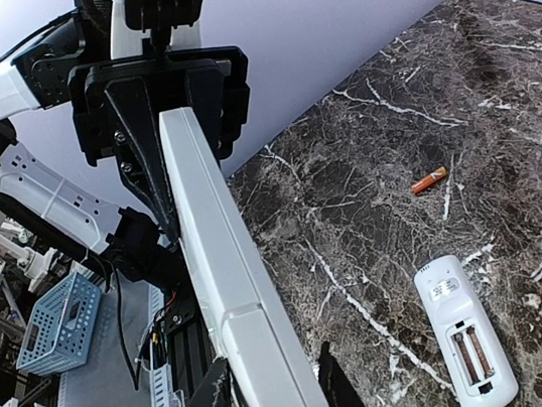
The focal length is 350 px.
### camera to the spot at (461,269) distance pls
about 10.4 in

### closest to cam between the spot at (152,150) and the spot at (350,74)?
the spot at (152,150)

### how far the spot at (156,382) from the spot at (350,74)
about 25.0 in

